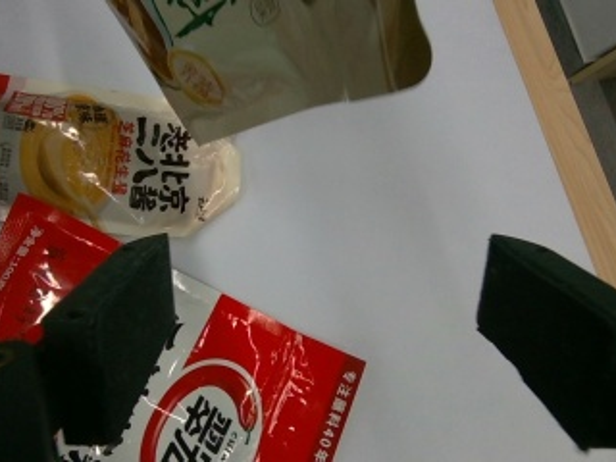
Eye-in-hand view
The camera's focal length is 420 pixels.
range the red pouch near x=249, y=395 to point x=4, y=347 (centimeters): 20.0
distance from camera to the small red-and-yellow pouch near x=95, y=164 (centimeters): 23.4
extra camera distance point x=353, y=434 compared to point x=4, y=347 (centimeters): 20.6
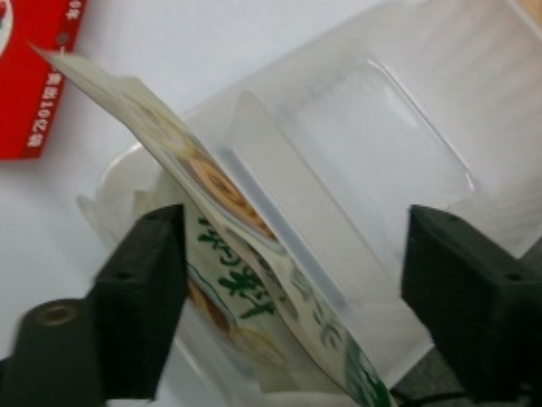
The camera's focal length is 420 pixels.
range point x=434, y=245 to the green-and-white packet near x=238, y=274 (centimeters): 9.2
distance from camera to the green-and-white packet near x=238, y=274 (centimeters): 16.5
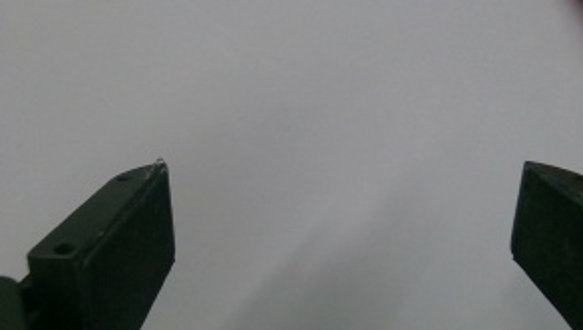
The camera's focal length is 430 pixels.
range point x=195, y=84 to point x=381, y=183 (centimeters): 9.5
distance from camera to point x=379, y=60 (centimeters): 18.9
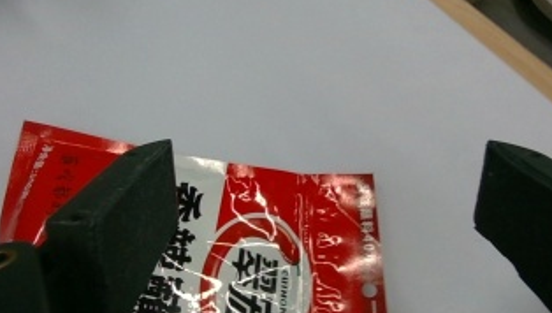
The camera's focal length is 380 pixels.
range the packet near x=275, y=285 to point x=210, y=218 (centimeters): 5.7
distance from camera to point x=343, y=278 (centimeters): 22.5
